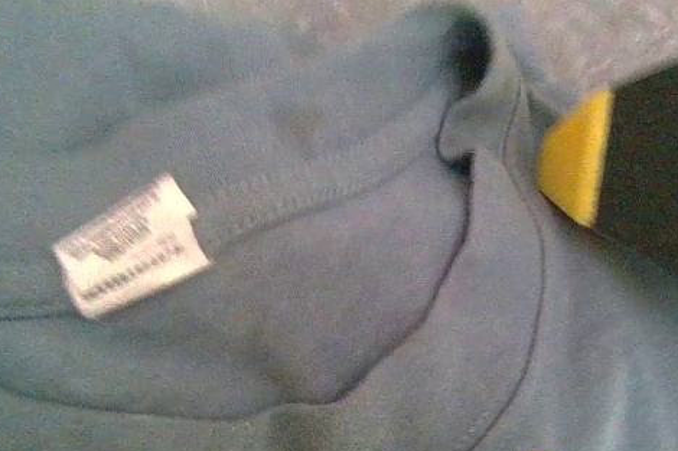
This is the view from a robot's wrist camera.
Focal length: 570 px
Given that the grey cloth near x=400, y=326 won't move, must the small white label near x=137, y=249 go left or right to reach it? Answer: Right.
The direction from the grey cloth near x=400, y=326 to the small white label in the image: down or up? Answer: Up.
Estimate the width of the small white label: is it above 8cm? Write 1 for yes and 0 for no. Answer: 0
